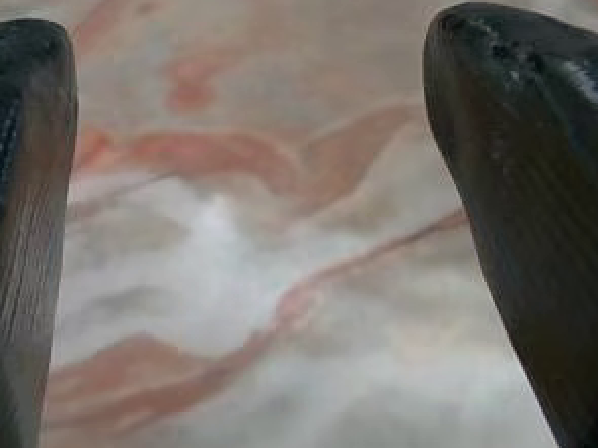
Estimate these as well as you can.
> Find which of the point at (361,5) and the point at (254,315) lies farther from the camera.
Looks like the point at (361,5).
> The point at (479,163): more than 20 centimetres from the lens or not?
No.
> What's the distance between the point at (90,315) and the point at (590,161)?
Around 16.7 centimetres.
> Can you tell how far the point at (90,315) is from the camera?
The camera is 21.3 centimetres from the point at (90,315).
